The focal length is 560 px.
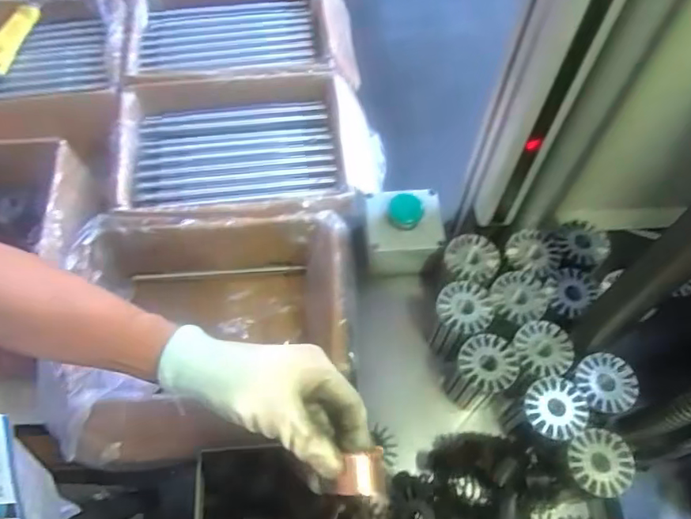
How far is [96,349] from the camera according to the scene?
0.416 meters

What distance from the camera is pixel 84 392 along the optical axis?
1.776 ft

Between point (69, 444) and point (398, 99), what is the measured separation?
1.488 m

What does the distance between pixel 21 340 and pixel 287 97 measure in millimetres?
493

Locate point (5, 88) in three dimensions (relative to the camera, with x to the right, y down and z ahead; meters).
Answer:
(-0.469, -0.236, 0.770)

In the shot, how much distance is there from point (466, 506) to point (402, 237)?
26.4 centimetres

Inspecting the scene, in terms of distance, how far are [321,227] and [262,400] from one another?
29.3 cm

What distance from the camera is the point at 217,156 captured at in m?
0.716

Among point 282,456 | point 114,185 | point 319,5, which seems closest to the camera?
point 282,456

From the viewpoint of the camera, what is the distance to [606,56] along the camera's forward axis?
393 millimetres

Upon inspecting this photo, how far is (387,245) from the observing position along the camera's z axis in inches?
23.21

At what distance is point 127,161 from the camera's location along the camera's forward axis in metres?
0.704

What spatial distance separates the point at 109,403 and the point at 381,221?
0.330 metres

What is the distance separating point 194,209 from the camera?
25.96 inches

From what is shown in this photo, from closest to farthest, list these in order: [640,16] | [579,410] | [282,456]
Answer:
[640,16] → [579,410] → [282,456]

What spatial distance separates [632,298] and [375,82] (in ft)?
5.000

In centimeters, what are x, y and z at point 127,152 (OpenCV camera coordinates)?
(-27.8, -13.7, 71.3)

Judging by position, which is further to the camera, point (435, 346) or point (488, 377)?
point (435, 346)

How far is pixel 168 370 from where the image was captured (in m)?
0.397

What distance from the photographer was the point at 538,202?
543 millimetres

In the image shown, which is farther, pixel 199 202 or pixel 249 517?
pixel 199 202

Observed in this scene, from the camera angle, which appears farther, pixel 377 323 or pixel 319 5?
pixel 319 5

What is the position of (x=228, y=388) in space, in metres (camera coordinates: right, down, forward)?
(-0.082, 0.090, 0.391)
